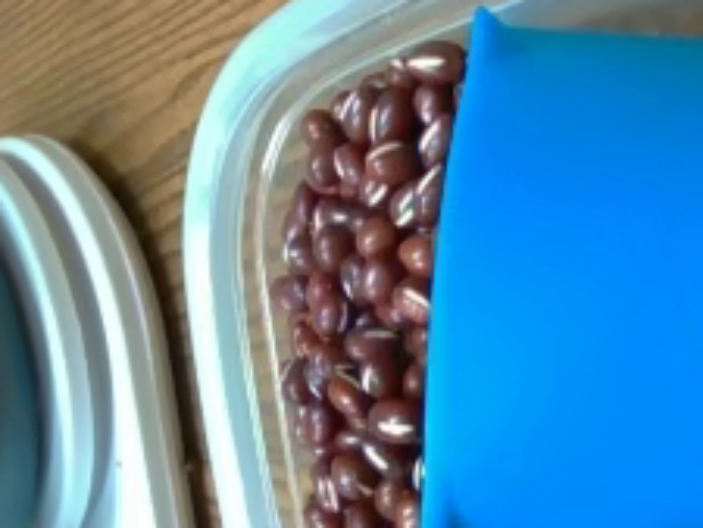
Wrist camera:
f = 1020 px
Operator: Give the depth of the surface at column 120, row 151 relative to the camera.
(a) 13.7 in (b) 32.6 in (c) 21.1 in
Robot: a
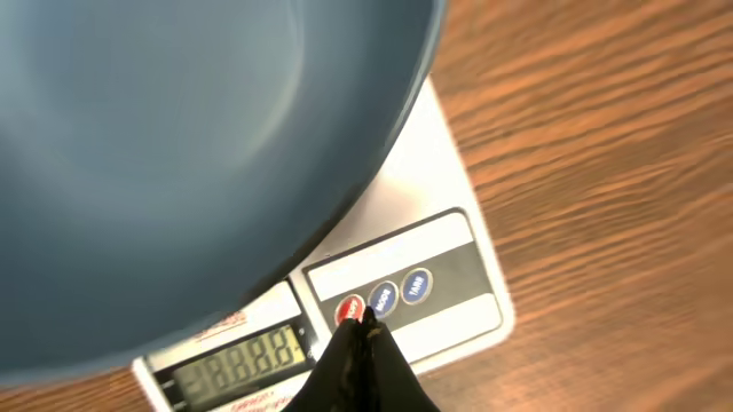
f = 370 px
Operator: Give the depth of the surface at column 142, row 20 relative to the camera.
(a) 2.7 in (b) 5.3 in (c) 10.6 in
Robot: b
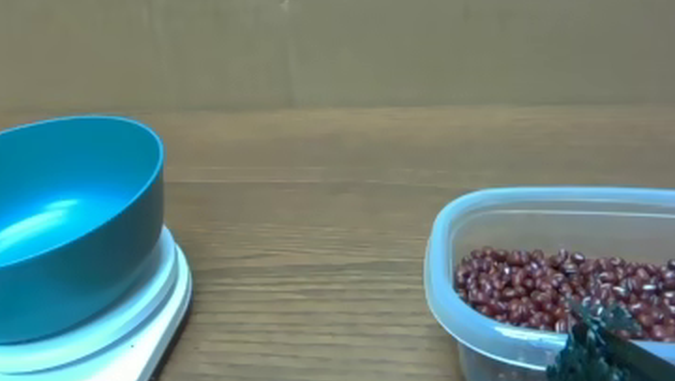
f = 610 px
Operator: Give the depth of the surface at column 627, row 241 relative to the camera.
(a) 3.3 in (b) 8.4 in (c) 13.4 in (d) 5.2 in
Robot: c
